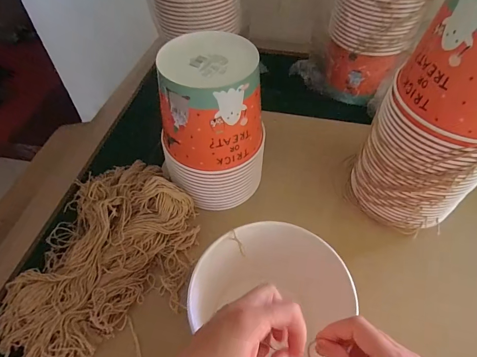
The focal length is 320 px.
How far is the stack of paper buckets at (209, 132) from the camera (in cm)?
46.4
